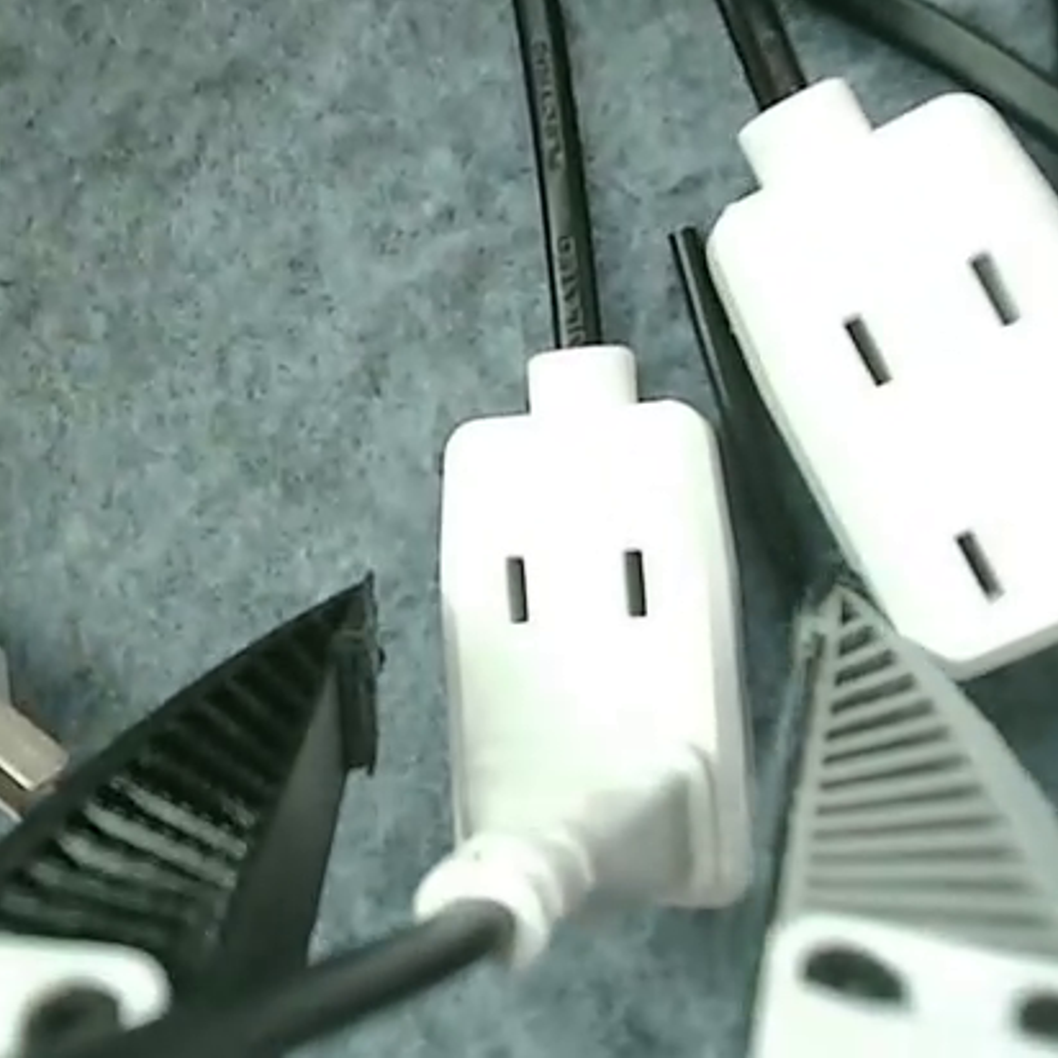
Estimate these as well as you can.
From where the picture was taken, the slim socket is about 116 mm away.
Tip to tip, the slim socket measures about 55 mm.
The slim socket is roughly 29 mm across.
